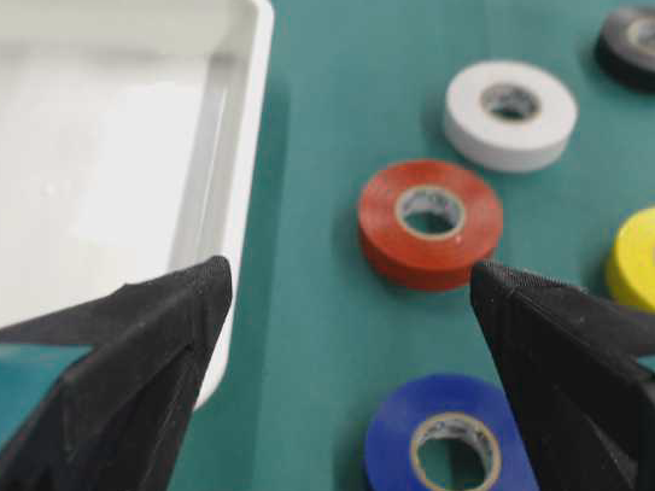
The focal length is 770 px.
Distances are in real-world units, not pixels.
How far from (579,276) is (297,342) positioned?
0.15m

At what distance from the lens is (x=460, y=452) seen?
33.3cm

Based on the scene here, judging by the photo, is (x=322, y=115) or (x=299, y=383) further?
(x=322, y=115)

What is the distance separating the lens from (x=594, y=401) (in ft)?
0.35

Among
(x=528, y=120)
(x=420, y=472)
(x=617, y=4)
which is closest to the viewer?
(x=420, y=472)

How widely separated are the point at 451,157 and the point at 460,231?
74mm

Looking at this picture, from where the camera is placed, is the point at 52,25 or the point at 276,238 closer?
the point at 276,238

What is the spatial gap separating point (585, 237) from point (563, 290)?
0.30 metres

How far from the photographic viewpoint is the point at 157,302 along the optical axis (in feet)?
0.42

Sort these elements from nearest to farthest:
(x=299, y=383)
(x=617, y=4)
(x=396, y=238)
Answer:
(x=299, y=383)
(x=396, y=238)
(x=617, y=4)

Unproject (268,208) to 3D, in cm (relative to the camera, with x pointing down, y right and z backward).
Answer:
(-2.0, -3.2, -41.5)

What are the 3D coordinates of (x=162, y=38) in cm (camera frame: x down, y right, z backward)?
(-13.2, -10.5, -48.7)

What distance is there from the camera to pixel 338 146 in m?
0.45

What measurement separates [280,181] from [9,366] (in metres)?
0.33

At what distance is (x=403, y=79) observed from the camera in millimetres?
490

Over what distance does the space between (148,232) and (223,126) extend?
86mm

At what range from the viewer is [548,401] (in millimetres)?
133

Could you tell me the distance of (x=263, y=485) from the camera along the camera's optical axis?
319mm

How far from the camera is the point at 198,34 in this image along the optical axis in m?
0.48

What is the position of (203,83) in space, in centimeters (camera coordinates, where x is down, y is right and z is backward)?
(-10.0, -7.7, -47.5)

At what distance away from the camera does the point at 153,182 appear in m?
0.42

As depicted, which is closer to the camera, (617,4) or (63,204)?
(63,204)

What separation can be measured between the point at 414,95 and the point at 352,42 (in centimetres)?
6.4
